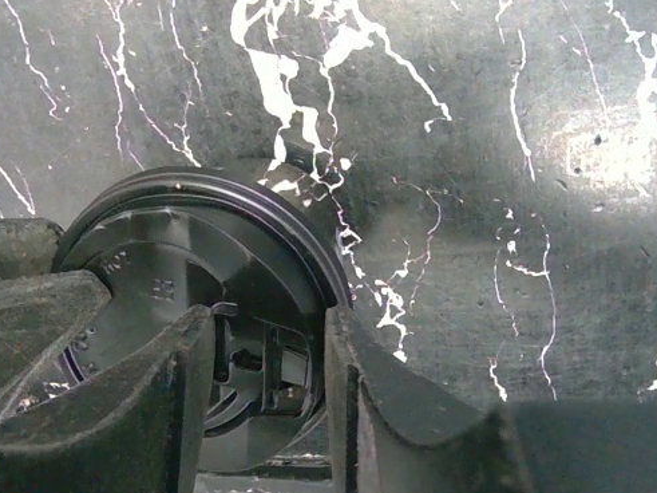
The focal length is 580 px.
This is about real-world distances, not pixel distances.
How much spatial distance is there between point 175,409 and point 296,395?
0.160ft

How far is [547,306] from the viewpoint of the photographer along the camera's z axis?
240mm

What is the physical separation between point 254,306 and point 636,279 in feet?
0.530

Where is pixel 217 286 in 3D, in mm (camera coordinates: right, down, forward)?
(-28, 10, 144)

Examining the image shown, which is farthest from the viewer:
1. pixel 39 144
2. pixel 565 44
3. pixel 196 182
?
pixel 39 144

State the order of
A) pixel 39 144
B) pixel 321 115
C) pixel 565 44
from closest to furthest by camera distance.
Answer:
pixel 565 44, pixel 321 115, pixel 39 144

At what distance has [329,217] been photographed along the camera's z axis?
0.241m

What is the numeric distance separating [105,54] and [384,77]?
0.115 meters

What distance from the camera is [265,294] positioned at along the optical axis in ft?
0.472

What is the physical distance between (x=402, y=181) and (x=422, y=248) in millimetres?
29

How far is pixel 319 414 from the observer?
15.4cm

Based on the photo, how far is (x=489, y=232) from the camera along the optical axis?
233 millimetres

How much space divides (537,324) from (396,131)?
0.099 metres

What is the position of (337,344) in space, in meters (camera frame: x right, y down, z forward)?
(0.002, 0.020, 0.119)

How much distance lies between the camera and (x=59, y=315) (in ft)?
0.465

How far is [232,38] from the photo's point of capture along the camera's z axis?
223 mm

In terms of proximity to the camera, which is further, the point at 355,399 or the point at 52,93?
the point at 52,93

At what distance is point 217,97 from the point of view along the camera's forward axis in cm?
23.3

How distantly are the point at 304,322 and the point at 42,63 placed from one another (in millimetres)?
179

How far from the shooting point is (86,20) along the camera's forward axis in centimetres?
23.1

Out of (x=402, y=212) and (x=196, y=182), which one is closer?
(x=196, y=182)

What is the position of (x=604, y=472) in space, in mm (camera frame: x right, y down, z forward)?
(15, 12, 33)

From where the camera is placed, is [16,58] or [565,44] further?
[16,58]
